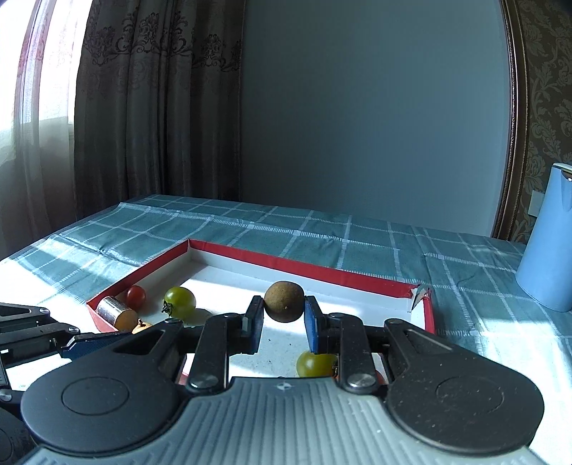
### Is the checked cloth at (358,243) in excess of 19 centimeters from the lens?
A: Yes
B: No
A

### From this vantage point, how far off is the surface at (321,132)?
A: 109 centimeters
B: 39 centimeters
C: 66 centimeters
A

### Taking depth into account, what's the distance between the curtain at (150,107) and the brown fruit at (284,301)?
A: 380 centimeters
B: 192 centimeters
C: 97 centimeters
C

